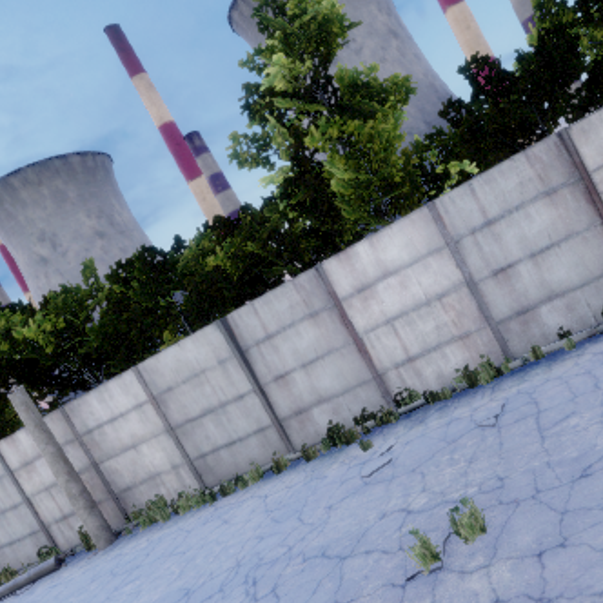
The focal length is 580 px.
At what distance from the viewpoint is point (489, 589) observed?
5370 millimetres

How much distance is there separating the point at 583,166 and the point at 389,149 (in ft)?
15.0

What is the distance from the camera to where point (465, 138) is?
13.8 m

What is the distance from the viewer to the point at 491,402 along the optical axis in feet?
33.2

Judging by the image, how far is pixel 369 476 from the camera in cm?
987

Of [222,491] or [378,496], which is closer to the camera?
[378,496]

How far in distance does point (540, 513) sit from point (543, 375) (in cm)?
435

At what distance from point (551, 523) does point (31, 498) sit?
54.6 ft

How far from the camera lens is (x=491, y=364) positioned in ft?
36.7

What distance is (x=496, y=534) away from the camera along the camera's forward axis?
6.14 meters

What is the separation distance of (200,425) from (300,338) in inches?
147

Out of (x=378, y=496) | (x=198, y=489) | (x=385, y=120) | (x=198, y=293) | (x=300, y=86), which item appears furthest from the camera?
(x=198, y=293)

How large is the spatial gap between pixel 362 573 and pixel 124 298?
16.5 metres

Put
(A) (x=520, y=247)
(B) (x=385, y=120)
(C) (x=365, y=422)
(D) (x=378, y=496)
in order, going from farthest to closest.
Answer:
1. (B) (x=385, y=120)
2. (C) (x=365, y=422)
3. (A) (x=520, y=247)
4. (D) (x=378, y=496)

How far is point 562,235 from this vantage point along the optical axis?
1057 centimetres

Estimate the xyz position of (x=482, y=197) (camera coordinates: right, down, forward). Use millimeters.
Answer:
(3606, -2081, 11053)

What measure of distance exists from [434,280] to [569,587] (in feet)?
25.5

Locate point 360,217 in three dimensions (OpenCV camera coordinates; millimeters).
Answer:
(1447, -1989, 13519)

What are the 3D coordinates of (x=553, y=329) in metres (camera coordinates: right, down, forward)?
(5.09, 0.56, 11.06)

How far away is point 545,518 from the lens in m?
5.87

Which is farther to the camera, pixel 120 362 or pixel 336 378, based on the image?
pixel 120 362

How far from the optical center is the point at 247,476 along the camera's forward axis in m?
14.4

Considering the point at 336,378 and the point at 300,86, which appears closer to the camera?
the point at 336,378
